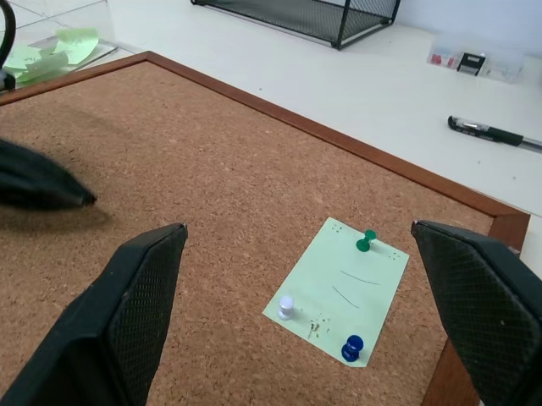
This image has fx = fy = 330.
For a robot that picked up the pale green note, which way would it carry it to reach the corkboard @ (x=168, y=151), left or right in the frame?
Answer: left
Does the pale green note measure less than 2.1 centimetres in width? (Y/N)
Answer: N
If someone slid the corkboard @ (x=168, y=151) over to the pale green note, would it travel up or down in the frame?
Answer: down
